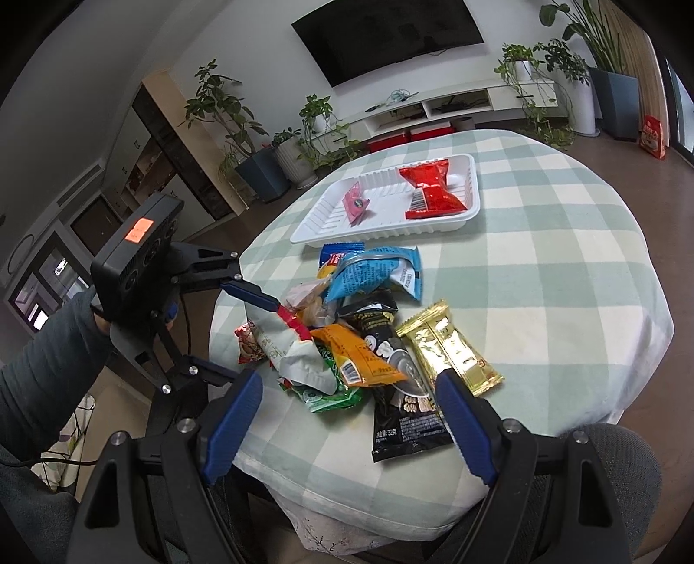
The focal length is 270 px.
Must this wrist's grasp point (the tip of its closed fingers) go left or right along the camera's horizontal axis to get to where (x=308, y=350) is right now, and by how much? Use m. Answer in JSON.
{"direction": "left", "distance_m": 0.031}

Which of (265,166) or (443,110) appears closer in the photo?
(443,110)

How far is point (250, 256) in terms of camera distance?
0.530 meters

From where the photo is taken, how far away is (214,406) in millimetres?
83

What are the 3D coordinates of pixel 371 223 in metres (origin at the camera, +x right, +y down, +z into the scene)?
(0.035, -0.113, 0.380)

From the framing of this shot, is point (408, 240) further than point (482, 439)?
Yes

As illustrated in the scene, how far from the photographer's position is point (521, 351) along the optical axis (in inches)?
6.58

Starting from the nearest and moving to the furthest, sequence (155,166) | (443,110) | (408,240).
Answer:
(408,240)
(443,110)
(155,166)

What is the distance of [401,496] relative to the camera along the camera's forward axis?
138 mm

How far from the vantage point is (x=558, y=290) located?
7.00 inches

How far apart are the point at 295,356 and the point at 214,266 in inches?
5.04

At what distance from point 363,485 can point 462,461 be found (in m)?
0.070

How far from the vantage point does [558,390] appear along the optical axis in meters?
0.132

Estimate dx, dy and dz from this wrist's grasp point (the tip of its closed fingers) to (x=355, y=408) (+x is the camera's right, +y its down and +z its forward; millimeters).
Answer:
(5, 50, 71)

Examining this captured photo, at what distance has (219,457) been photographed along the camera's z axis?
0.220ft

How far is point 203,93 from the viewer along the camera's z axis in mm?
1703

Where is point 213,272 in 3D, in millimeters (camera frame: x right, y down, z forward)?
(-130, -27, 233)

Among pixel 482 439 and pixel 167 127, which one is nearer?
pixel 482 439

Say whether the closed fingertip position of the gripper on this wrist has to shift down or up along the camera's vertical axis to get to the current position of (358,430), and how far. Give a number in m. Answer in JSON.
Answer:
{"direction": "down", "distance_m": 0.063}

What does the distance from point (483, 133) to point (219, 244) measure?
2.674 metres

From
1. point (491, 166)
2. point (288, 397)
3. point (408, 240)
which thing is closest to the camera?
point (288, 397)

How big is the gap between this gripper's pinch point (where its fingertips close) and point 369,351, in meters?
0.057

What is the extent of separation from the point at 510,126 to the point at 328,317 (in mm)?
2245

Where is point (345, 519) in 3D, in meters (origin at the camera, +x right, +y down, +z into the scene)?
(-0.002, 0.154, 0.139)

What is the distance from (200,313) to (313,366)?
6.325 feet

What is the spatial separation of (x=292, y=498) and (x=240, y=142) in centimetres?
277.7

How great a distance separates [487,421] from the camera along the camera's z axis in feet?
0.243
